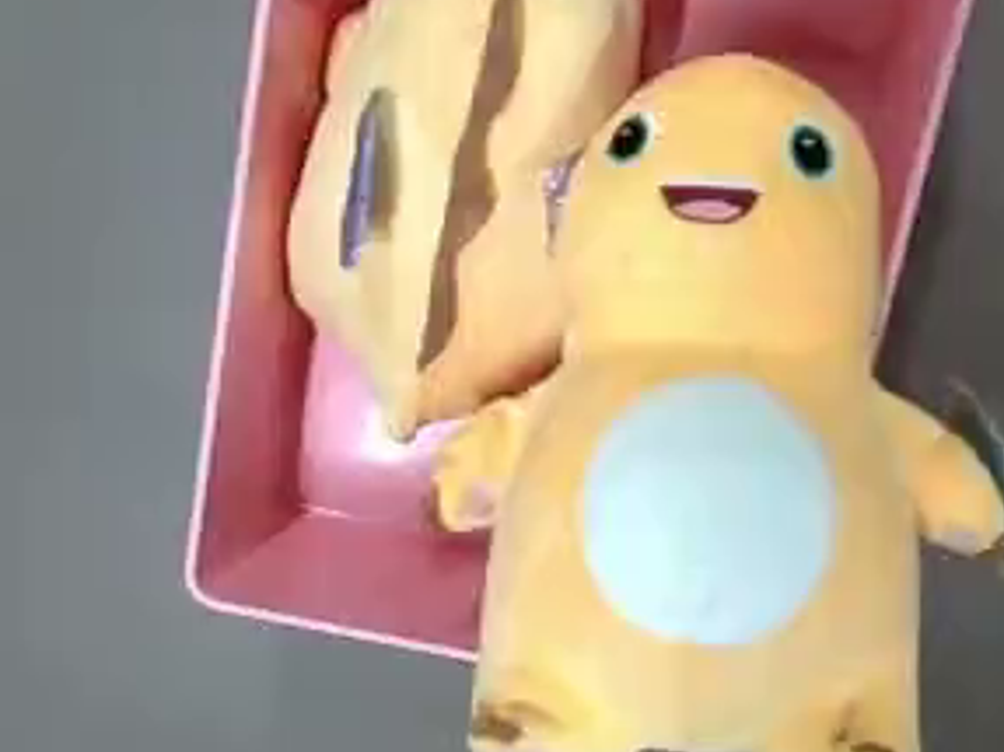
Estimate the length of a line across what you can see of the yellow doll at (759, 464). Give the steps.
Physical size: about 16.1 cm
Opposite edges: (545, 383), (983, 550)
Size in the image = sqrt((983 - 545)^2 + (550 - 383)^2) = 469 px
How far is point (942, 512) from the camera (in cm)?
45.8
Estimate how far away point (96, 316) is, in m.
0.603
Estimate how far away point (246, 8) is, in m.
0.566
